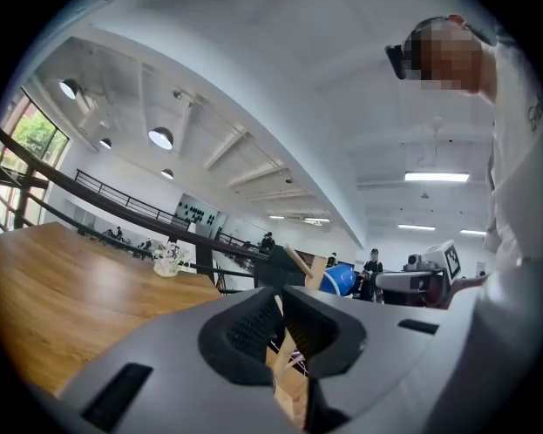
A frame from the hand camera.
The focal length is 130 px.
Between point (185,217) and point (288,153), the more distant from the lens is point (185,217).
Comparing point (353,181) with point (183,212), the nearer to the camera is point (353,181).
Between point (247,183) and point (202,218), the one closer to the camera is point (247,183).
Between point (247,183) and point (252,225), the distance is 2.33 m.
